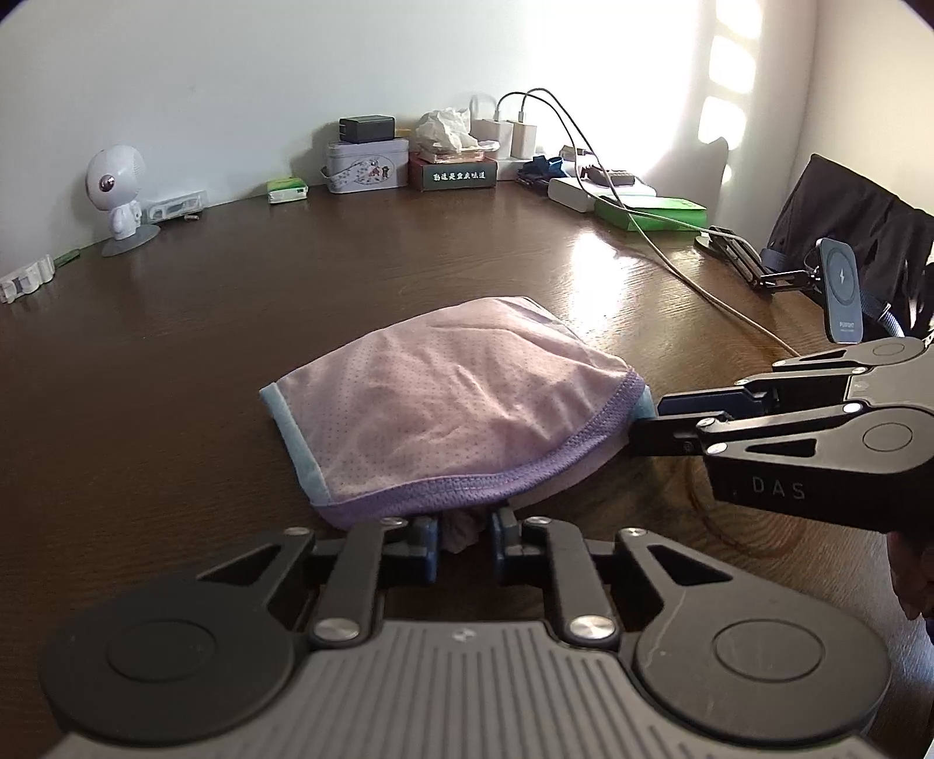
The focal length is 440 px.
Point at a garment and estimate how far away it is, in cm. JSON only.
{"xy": [468, 404], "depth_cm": 15.8}
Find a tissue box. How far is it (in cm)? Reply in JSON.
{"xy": [426, 175], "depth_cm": 49.0}
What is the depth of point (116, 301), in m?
0.294
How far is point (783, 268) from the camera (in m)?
0.654
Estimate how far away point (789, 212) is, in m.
0.636
